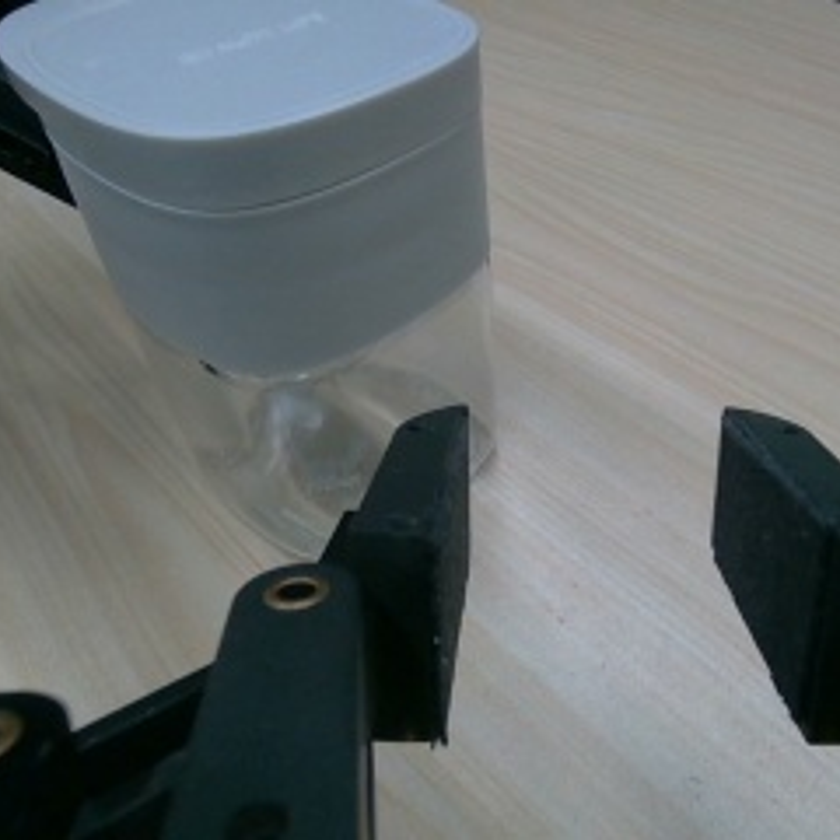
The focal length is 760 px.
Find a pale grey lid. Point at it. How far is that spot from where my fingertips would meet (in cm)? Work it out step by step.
Where the fingertips would meet: at (590, 463), depth ≈ 11.2 cm
Pale grey lid: at (225, 103), depth ≈ 12.0 cm
Ahead = object depth - fingertip depth = 12.0 - 11.2 = 0.8 cm
Right of the fingertips ≈ -5.7 cm
Down from the fingertips ≈ -5.6 cm
Straight-line distance = √(ahead² + right² + down²) = √(0.8² + (-5.7)² + (-5.6)²) = 8.0 cm
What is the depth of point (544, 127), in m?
0.37
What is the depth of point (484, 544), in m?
0.20
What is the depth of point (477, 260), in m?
0.17
